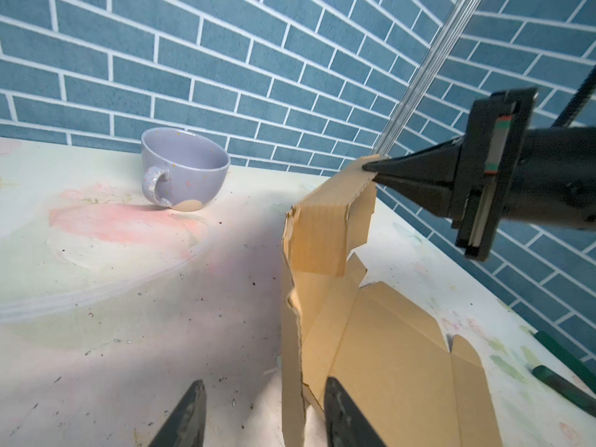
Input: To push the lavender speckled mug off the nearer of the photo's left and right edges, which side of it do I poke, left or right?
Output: right
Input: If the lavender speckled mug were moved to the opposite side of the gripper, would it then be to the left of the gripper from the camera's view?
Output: no
